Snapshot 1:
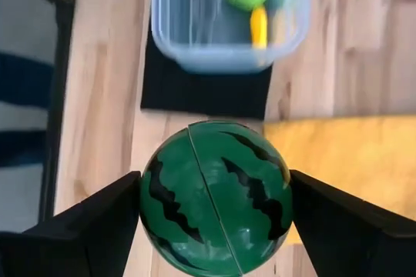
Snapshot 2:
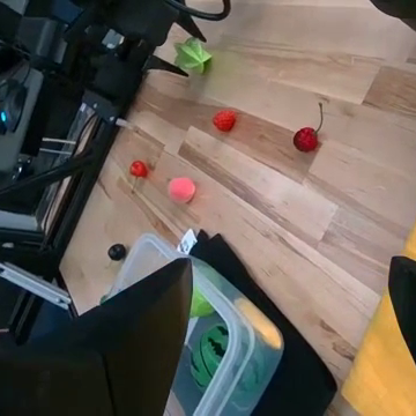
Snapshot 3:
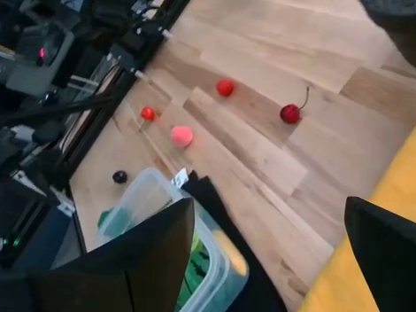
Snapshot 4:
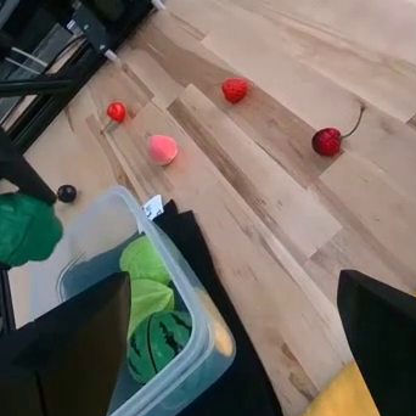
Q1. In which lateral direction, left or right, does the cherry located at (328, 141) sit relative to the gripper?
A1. Right.

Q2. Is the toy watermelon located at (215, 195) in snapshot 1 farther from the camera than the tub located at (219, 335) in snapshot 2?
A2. Nope.

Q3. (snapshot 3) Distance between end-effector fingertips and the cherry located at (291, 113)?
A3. Approximately 0.241 meters.

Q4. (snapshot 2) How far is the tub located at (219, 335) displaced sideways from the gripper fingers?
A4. Left by 0.045 meters.

